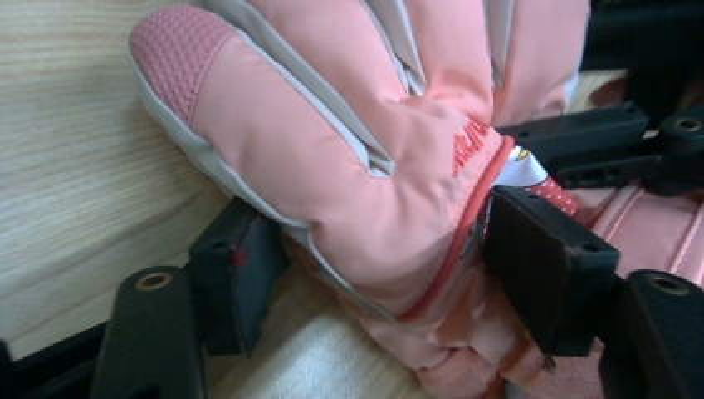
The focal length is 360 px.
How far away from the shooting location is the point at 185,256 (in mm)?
98

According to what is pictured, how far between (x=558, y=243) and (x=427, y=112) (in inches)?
1.57

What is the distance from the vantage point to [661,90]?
0.133 m

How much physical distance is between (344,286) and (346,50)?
2.38 inches

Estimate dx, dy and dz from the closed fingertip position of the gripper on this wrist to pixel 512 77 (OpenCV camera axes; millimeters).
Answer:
(41, -46, 0)

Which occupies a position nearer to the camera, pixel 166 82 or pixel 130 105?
pixel 166 82

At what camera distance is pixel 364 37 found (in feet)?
0.298

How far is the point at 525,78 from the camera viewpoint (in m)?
0.114

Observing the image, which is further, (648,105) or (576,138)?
(648,105)

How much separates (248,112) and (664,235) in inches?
4.25

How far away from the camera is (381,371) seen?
11.8 centimetres

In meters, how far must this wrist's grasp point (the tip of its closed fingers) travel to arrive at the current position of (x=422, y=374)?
0.051

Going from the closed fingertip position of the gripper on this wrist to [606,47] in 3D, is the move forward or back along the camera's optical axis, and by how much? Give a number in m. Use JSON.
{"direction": "forward", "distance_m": 0.018}

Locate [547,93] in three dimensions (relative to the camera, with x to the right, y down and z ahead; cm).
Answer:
(6.4, -3.5, 11.7)

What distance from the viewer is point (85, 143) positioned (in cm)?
9.4

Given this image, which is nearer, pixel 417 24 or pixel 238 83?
pixel 238 83

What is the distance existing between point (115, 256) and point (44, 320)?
0.061 feet

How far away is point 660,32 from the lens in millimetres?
123

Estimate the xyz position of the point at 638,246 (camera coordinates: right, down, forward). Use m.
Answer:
(0.070, 0.011, 0.087)

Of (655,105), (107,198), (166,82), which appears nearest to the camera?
(166,82)

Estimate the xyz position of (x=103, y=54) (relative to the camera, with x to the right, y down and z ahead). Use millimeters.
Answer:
(-72, -42, 103)

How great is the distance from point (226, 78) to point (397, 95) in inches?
1.49

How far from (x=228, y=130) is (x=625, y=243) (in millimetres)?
99

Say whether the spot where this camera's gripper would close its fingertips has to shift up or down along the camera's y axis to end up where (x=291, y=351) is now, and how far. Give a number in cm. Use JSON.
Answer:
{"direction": "down", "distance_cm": 3.7}

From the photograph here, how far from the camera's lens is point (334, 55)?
0.083 m

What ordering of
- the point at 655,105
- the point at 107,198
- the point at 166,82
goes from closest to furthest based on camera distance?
the point at 166,82, the point at 107,198, the point at 655,105

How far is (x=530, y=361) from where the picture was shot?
8.5cm
